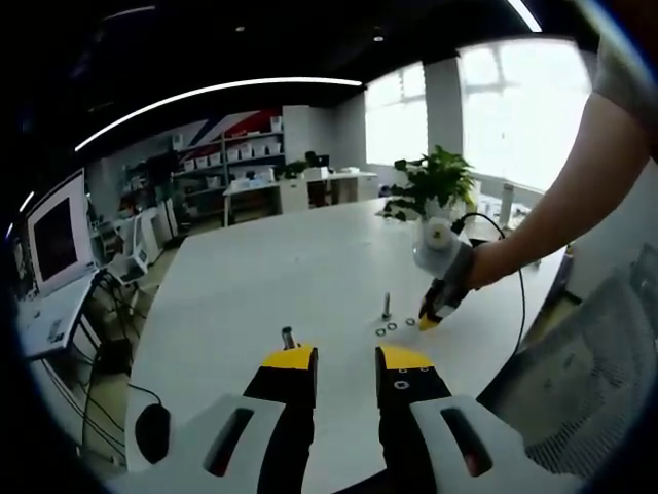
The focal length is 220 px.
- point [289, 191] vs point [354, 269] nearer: Point [354, 269]
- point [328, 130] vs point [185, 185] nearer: Point [185, 185]
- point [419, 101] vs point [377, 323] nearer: Point [377, 323]
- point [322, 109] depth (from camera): 502 centimeters
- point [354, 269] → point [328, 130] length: 579 centimeters
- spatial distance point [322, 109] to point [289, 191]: 364 centimeters
